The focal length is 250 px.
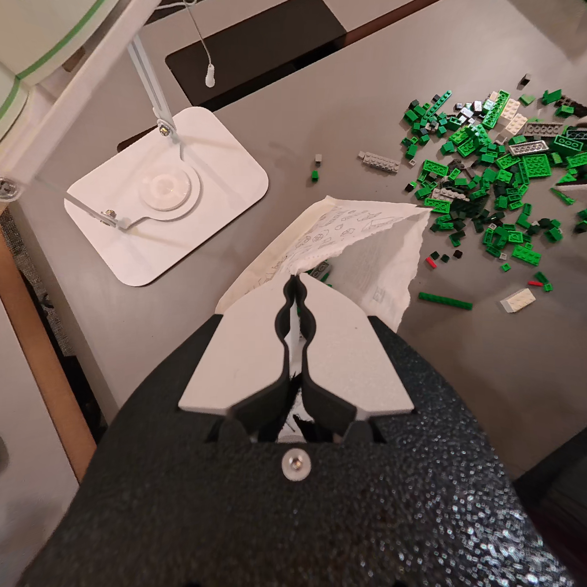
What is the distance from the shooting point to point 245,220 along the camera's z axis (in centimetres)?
31.6

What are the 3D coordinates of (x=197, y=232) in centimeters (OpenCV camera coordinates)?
(-12.1, -7.7, 30.9)

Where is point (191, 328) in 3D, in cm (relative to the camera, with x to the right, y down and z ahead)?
(-12.2, 4.2, 29.3)

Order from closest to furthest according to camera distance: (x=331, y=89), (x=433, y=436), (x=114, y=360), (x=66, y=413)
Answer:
(x=433, y=436) → (x=66, y=413) → (x=114, y=360) → (x=331, y=89)

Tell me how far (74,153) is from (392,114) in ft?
1.428

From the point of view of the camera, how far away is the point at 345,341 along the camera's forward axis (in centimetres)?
8.4

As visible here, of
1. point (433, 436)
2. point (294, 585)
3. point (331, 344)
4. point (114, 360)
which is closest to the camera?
point (294, 585)

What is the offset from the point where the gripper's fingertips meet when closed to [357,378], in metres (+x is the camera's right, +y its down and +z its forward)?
(0.018, 0.034, -0.072)

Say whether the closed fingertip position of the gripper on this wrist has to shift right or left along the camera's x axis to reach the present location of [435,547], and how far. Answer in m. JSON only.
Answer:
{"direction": "right", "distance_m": 0.023}

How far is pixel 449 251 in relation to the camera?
0.314 metres

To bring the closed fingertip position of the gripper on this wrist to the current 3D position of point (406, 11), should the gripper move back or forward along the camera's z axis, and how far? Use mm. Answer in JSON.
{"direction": "forward", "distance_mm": 236}

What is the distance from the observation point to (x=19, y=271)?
289 mm

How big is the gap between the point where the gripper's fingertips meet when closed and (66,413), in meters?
0.277

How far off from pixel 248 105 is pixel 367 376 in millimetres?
404

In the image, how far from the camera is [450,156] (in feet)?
1.104

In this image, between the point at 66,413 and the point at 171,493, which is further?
the point at 66,413

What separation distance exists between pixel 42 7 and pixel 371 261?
0.230 m

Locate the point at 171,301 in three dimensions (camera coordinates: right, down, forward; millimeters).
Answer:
(-148, 10, 298)

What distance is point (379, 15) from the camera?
0.372 m

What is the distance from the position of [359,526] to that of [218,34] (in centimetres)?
54.1

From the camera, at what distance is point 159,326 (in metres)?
0.292

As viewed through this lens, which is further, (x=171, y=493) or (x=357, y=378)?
(x=357, y=378)

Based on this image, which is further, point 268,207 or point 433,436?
point 268,207

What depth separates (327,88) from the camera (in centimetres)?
35.0

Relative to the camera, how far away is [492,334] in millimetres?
297

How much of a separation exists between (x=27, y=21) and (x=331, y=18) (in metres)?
0.411

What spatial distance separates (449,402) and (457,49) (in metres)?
0.530
